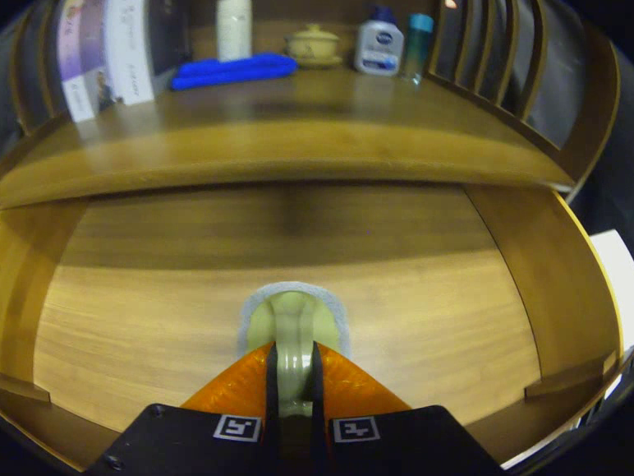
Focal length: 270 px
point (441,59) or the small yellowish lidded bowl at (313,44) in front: The small yellowish lidded bowl at (313,44)
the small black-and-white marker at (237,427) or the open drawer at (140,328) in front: The small black-and-white marker
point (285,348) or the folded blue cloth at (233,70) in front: Point (285,348)
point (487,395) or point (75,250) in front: Point (487,395)
